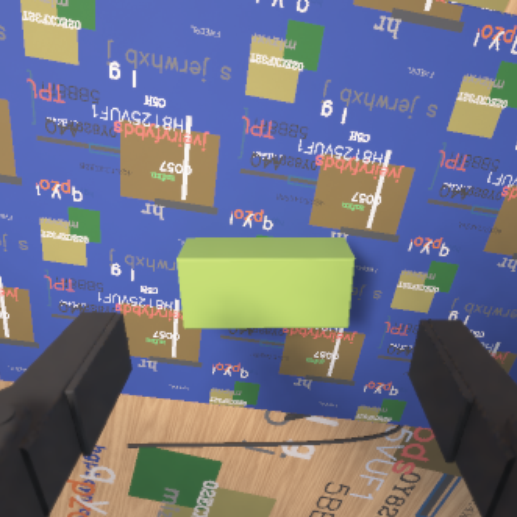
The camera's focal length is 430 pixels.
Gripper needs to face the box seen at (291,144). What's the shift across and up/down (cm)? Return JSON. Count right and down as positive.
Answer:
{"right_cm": 0.7, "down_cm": -3.4}
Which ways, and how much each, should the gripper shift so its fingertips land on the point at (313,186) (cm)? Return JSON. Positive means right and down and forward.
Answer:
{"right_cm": 1.6, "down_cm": -1.8, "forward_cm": 8.4}
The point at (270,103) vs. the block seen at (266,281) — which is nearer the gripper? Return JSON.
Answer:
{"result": "block seen at (266,281)"}
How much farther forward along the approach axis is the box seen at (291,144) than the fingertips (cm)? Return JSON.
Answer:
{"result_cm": 8.4}
